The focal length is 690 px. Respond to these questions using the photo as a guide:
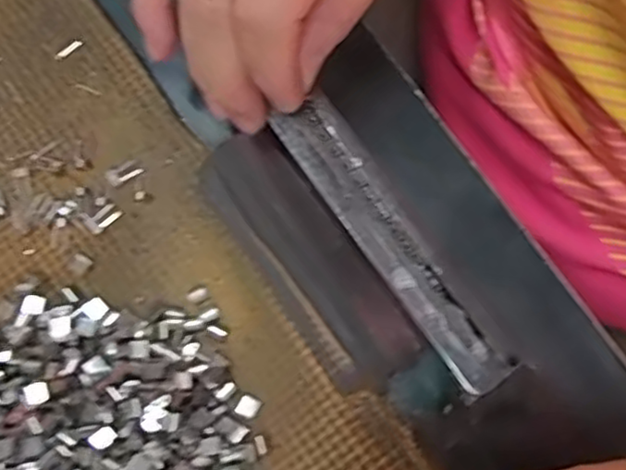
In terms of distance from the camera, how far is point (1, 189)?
0.271 meters

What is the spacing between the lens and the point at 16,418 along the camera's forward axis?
0.807 feet

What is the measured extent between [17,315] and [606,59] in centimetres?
23.3

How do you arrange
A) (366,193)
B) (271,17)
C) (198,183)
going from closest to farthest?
(271,17) → (366,193) → (198,183)

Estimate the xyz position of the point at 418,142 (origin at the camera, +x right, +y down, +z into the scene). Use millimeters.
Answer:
(41, -36, 270)

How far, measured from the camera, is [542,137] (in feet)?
1.000

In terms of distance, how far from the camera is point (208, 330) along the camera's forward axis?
9.97 inches

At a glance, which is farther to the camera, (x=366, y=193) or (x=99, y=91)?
(x=99, y=91)

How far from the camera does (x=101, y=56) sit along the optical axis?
27.9 centimetres

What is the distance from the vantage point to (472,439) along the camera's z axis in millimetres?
247

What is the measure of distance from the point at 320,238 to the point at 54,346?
0.105 metres

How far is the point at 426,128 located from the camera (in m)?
0.271

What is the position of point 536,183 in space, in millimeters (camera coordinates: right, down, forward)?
(111, -25, 339)

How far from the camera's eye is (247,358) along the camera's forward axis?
0.251m

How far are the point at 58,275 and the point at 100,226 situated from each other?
0.080 feet

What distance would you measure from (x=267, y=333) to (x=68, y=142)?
109 millimetres

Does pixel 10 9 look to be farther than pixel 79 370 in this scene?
Yes

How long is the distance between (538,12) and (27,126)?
0.201 m

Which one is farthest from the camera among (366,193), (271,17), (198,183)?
(198,183)

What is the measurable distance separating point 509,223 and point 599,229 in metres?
0.086

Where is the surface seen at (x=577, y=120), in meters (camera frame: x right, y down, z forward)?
(0.111, -0.048, 0.289)

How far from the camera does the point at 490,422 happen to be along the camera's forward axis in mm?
249
